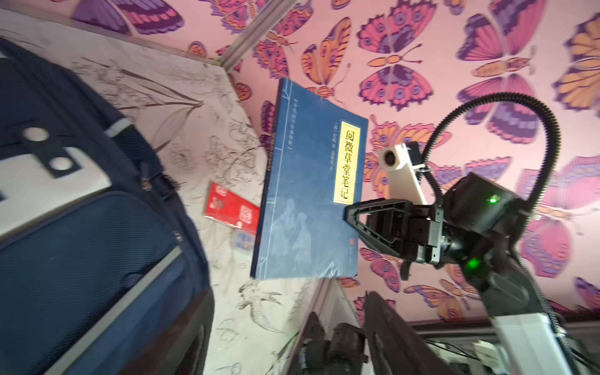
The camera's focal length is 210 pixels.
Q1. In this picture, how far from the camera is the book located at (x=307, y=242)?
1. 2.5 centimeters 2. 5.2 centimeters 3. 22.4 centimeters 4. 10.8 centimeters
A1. 3.

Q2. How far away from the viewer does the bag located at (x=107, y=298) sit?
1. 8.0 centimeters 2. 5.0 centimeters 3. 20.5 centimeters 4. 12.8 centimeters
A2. 3.

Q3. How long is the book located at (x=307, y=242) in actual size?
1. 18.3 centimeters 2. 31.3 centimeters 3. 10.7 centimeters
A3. 1.

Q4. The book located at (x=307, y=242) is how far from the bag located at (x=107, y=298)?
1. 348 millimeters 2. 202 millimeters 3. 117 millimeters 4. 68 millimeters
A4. 2.

